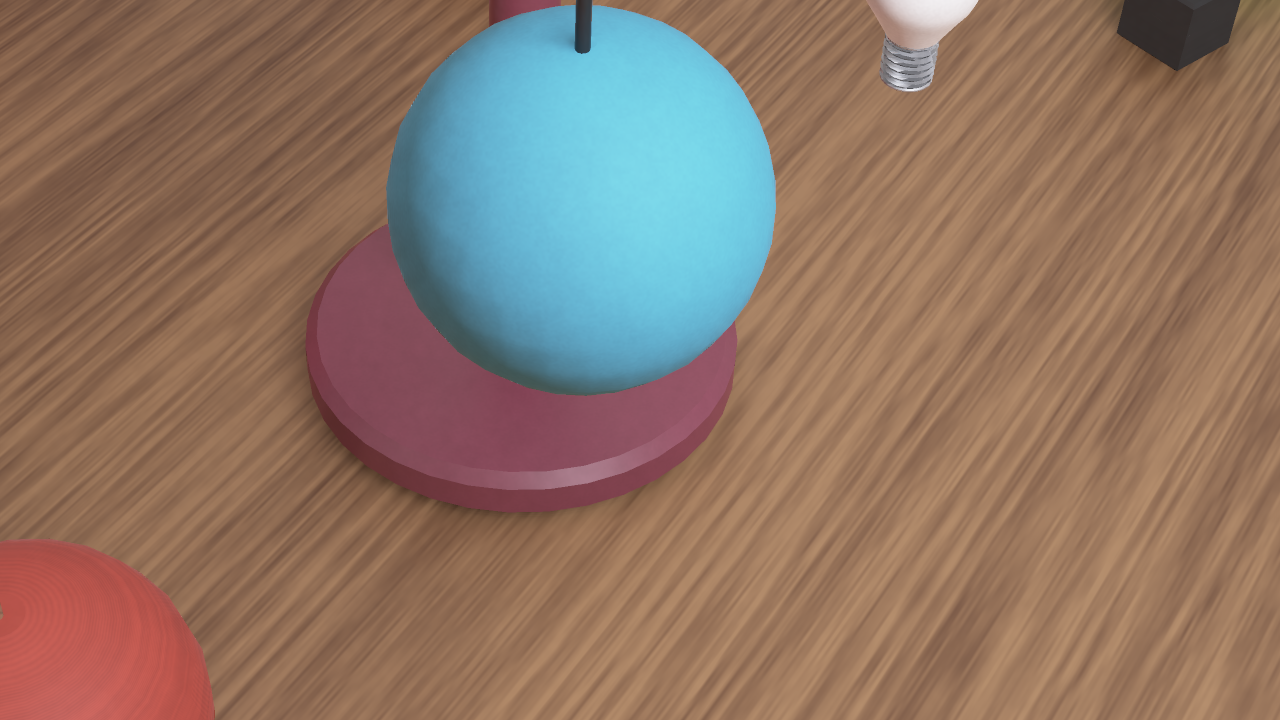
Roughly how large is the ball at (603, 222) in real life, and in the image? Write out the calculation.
Physical size ≈ 6.4 cm
Opposite edges: (447, 58), (715, 340)
Apparent size = √((715 − 447)² + (340 − 58)²) = 389 px
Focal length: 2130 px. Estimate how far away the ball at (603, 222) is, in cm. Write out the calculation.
Distance from the camera = focal length × physical size / apparent size = 2130 × 6.4 / 389 = 35.0 cm
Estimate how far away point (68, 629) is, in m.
0.398
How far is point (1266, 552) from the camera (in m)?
0.513
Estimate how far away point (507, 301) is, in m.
0.340
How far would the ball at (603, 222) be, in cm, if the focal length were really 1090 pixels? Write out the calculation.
Distance from the camera = focal length × physical size / apparent size = 1090 × 6.4 / 389 = 17.9 cm
